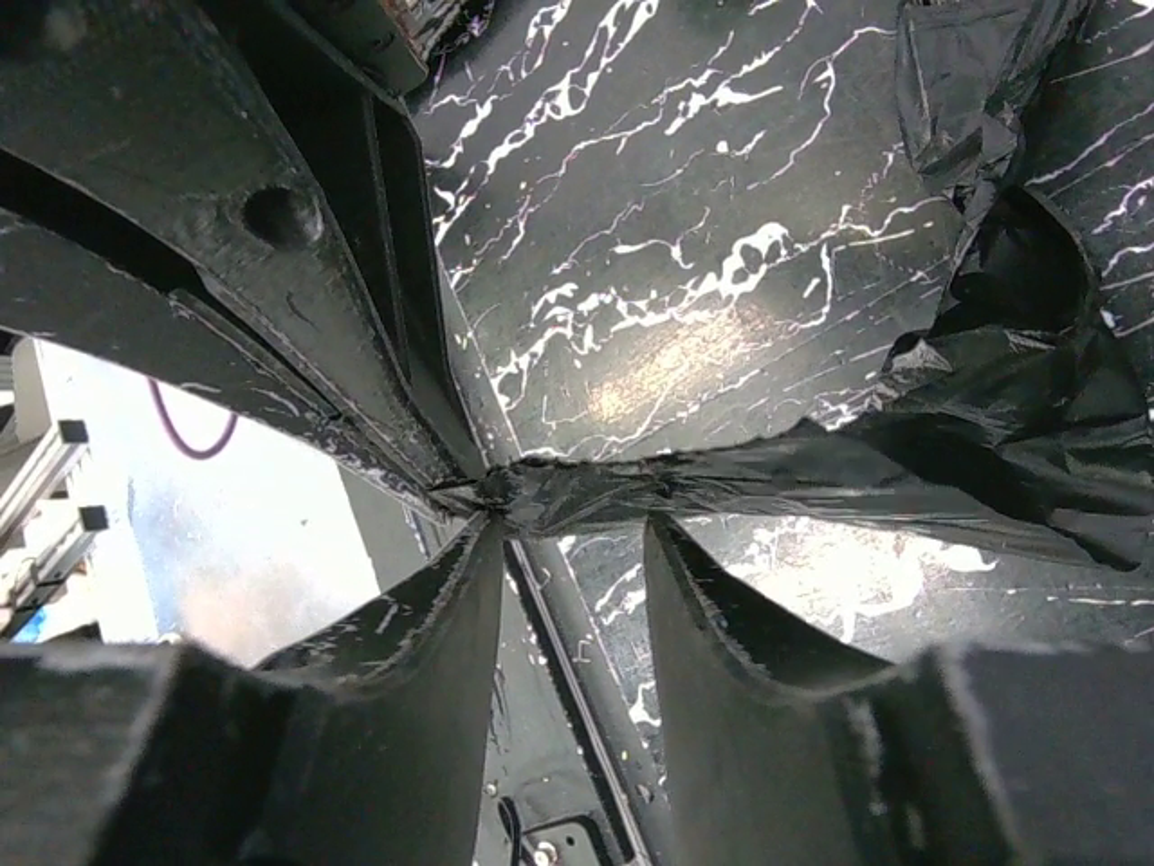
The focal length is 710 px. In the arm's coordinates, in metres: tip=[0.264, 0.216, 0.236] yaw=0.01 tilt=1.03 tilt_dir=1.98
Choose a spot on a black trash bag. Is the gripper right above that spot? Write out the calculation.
Black trash bag: at (1003, 437)
Where the gripper would land: (835, 495)
Error right in the image ~ 0.071 m
Error up in the image ~ 0.025 m
Image right, in the arm's axes = (cos(yaw), sin(yaw)) = (cos(0.01), sin(0.01)) = (1.000, 0.010)
Image up, in the arm's axes = (-sin(yaw), cos(yaw)) = (-0.010, 1.000)
Move = error right * image right + error up * image up = 0.071 * (1.000, 0.010) + 0.025 * (-0.010, 1.000) = (0.071, 0.026) m
New position = tip + move = (0.264, 0.216) + (0.071, 0.026) = (0.335, 0.242) m
Distance to move = sqrt(0.071**2 + 0.026**2) = 0.076 m
Lined up (within 0.02 m)? 0.076 >= 0.02, so no
